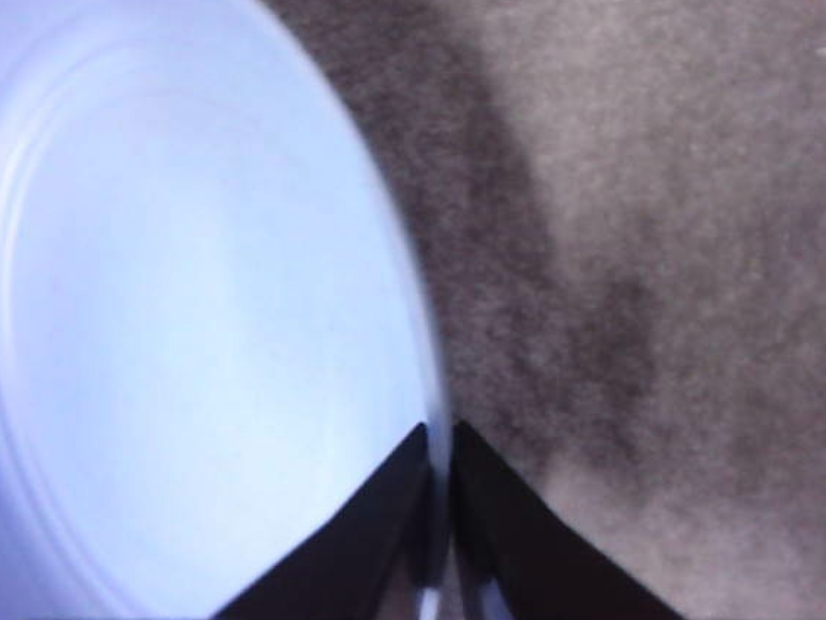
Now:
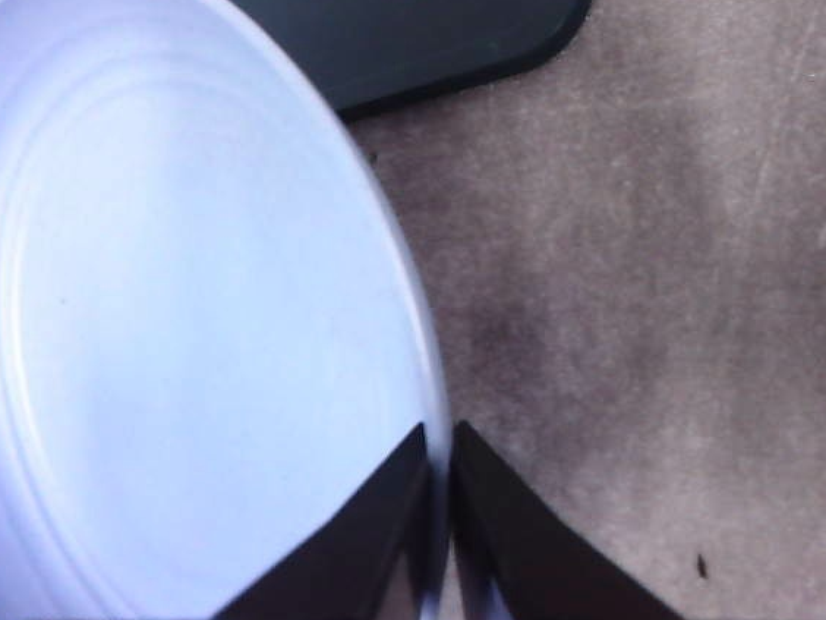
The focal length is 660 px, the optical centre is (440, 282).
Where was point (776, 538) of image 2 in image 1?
out of view
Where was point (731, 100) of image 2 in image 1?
out of view
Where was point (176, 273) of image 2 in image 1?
out of view
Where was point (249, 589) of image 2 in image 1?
on the gripper
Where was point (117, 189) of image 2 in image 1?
out of view
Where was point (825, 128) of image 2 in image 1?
out of view
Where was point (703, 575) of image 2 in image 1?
out of view
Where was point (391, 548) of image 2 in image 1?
on the gripper
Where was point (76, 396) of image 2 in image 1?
out of view
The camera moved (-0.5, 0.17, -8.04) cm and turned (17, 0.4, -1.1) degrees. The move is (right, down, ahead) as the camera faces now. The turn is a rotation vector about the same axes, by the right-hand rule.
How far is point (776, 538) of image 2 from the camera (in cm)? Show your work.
Same point in image 1: out of view, so can't triangulate
Depth by eye ≈ 16.0 cm
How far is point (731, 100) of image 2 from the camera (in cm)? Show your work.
Same point in image 1: out of view, so can't triangulate
Depth by eye ≈ 18.2 cm
